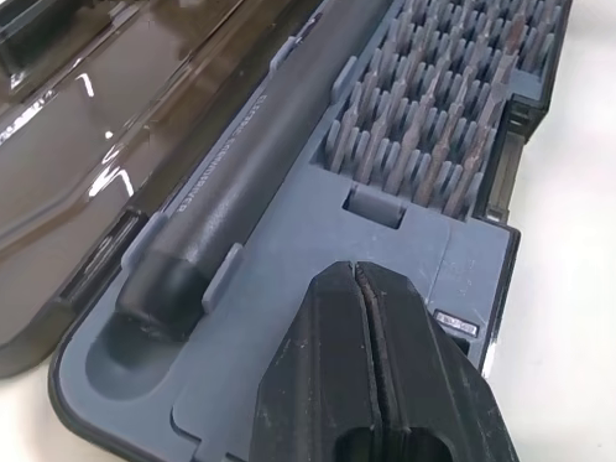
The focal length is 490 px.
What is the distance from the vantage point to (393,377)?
6.0 cm

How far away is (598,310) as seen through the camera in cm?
12.8

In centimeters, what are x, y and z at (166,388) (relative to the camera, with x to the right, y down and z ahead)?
(-2.7, 3.0, 9.1)

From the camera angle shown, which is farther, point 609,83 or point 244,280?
point 609,83

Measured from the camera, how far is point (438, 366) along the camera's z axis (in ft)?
0.207

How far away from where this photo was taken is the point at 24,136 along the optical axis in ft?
0.457

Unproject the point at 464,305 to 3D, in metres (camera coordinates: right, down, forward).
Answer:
(0.034, 0.016, 0.104)

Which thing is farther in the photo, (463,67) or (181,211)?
(463,67)

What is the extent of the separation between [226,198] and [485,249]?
0.060 m

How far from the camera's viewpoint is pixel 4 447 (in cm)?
10.1

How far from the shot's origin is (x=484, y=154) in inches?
4.94

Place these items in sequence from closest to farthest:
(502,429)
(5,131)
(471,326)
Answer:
(502,429), (471,326), (5,131)

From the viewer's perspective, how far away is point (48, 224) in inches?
4.80

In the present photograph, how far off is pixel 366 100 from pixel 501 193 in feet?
0.142

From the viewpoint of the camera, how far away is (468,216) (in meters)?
0.118

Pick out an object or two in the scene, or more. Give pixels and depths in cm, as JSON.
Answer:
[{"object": "brown lid", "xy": [98, 152], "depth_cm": 13.7}]

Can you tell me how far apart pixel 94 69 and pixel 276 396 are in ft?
0.447
